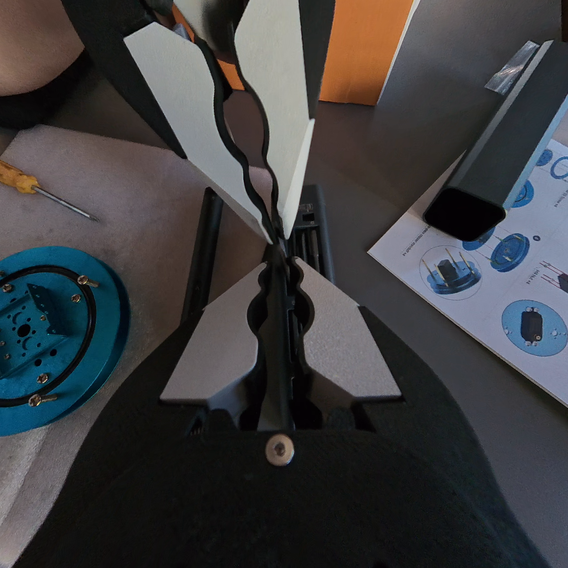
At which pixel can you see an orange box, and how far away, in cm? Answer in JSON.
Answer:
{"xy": [362, 52], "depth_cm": 20.1}

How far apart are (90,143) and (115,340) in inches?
8.27

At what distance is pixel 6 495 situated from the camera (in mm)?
150

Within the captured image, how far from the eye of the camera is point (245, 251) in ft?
0.651

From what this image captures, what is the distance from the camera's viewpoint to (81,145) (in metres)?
0.234

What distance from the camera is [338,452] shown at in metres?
0.050

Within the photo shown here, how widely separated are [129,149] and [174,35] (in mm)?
188

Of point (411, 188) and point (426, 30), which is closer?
point (411, 188)

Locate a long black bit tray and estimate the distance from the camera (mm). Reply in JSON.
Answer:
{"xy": [313, 221], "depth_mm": 163}

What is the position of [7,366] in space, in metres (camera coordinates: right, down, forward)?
(-0.171, 0.051, 0.147)

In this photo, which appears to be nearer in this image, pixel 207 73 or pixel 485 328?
pixel 207 73

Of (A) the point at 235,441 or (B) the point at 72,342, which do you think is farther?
(B) the point at 72,342

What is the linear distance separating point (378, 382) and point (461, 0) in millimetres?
473

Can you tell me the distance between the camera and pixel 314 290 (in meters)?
0.106

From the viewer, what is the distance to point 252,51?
8.9 cm

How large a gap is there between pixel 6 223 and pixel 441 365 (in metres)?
0.376

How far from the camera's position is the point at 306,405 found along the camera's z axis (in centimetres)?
13.5

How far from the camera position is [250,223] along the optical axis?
138 mm

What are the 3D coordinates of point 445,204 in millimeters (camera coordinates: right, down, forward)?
(121, -59, 179)
